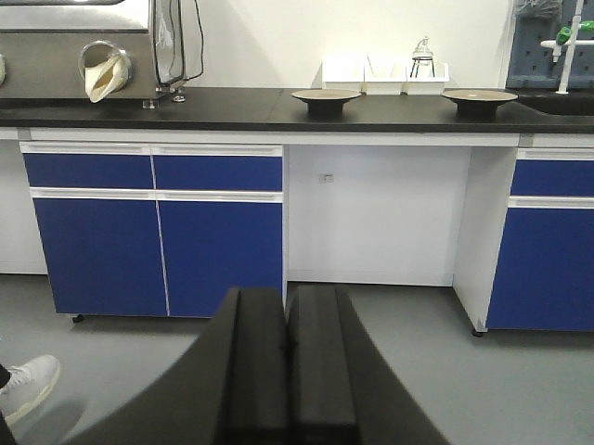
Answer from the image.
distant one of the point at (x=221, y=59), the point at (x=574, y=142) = point at (x=221, y=59)
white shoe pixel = (x=27, y=385)
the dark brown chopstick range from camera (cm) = Not found
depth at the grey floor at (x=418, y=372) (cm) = 143
